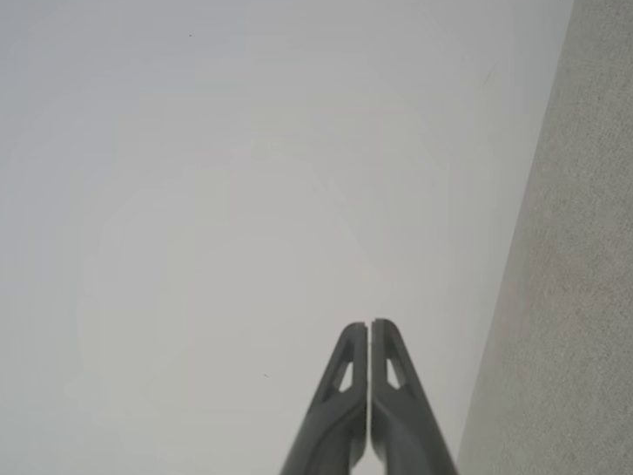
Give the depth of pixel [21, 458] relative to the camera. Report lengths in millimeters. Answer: 826 mm
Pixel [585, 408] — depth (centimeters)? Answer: 23 cm
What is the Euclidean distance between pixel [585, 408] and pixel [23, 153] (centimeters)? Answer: 67 cm
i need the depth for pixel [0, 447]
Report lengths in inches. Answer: 32 in
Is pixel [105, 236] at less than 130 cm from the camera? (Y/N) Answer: Y
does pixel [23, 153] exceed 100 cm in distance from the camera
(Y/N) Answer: N
